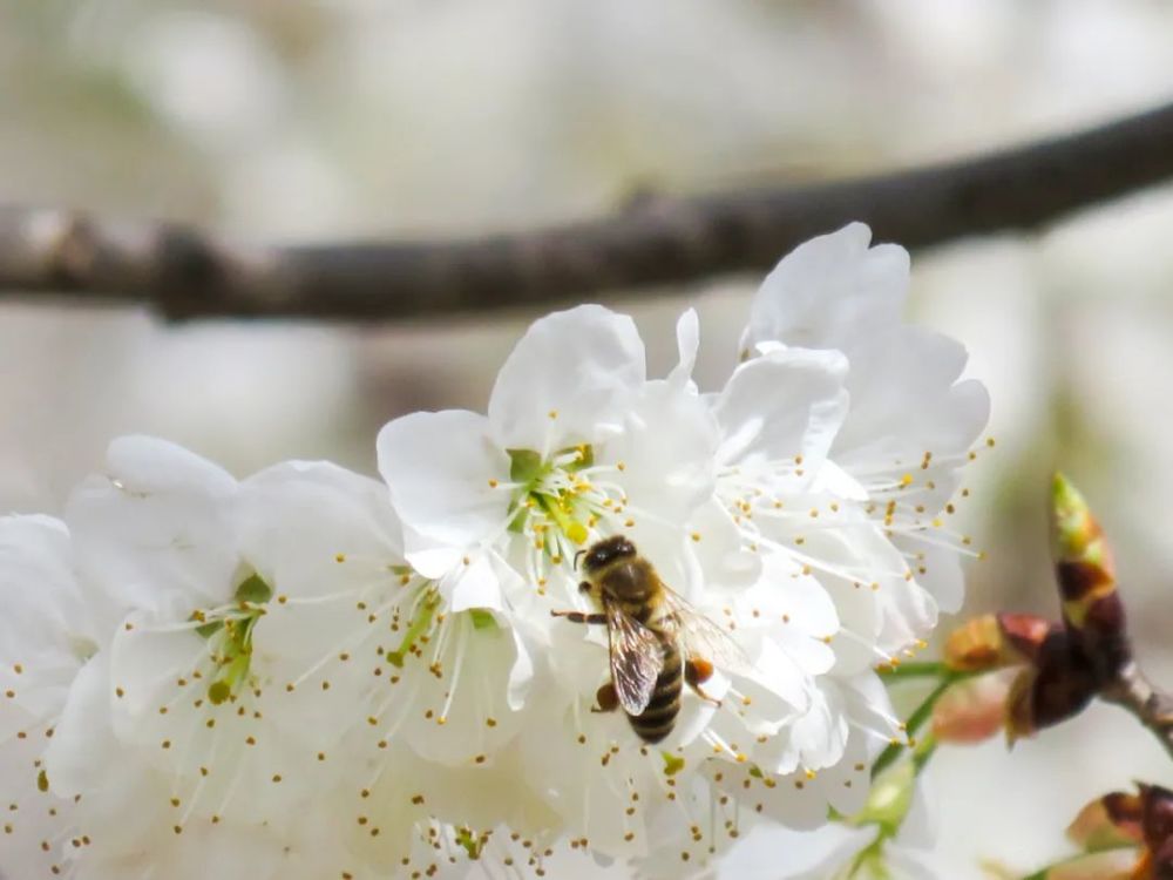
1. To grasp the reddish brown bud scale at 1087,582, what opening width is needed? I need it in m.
Around 0.004 meters
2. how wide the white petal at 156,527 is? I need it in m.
Around 0.011 meters
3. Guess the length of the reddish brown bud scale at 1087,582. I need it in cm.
Around 1.5 centimeters
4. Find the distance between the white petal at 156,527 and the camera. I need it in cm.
Around 15.3 centimeters
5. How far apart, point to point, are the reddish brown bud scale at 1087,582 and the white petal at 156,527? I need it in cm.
Around 6.4 centimeters
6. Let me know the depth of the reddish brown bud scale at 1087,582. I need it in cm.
Around 17.0 centimeters
